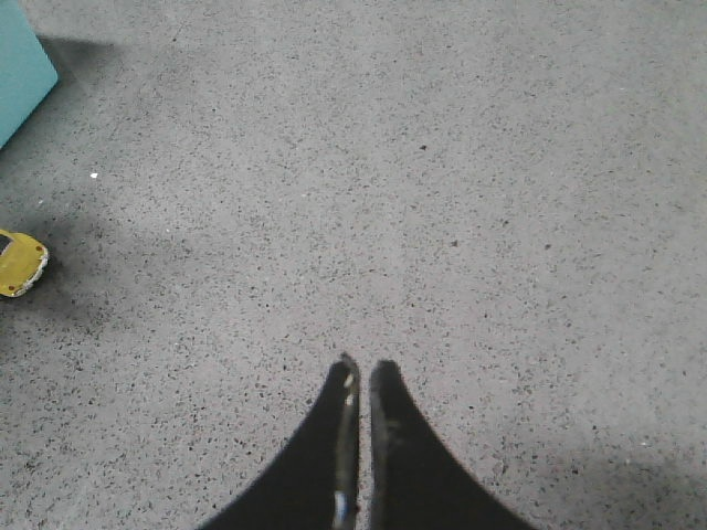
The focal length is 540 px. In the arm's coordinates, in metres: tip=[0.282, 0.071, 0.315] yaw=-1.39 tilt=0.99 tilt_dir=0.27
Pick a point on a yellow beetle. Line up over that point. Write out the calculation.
Yellow beetle: at (23, 254)
Spot straight below the gripper: below the picture
Error right in the picture: about -0.257 m
Error up in the picture: about 0.187 m
Picture right, in the arm's axes = (cos(yaw), sin(yaw)) = (cos(-1.39), sin(-1.39)) = (0.180, -0.984)
Picture up, in the arm's axes = (-sin(yaw), cos(yaw)) = (0.984, 0.180)
Move = error right * picture right + error up * picture up = -0.257 * (0.180, -0.984) + 0.187 * (0.984, 0.180) = (0.138, 0.287) m
New position = tip + move = (0.282, 0.071) + (0.138, 0.287) = (0.420, 0.358) m
Length of the move = sqrt(0.138^2 + 0.287^2) = 0.318 m
Already lined up (within 0.02 m)? 0.318 >= 0.02, so no
